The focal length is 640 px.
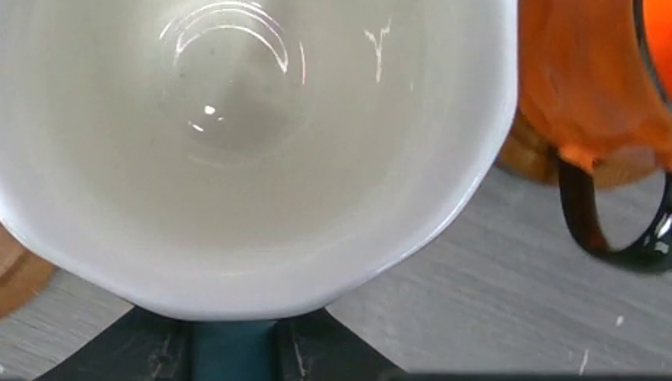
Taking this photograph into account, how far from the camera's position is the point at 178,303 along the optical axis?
90 millimetres

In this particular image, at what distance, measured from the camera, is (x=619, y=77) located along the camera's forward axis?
179mm

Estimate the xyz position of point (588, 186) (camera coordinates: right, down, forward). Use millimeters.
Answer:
(87, -1, 234)

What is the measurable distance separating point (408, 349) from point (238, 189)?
0.17m

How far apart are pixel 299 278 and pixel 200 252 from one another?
1.6 centimetres

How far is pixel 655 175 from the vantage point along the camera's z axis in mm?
273

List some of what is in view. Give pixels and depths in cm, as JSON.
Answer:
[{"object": "light blue mug", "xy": [221, 58], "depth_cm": 11.8}]

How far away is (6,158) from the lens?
8.4 cm

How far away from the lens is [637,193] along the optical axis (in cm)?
27.2

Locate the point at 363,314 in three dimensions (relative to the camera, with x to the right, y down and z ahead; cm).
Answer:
(1.0, 4.9, 25.7)

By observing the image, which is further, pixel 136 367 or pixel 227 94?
pixel 227 94

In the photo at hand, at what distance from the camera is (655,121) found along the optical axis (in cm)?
17.8

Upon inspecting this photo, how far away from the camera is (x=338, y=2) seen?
0.11 meters

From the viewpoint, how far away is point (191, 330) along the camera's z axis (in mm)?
99

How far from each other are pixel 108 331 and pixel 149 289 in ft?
0.04

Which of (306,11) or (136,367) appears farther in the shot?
(306,11)

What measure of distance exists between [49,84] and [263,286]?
0.149 feet

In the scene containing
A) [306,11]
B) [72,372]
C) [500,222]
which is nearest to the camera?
[72,372]
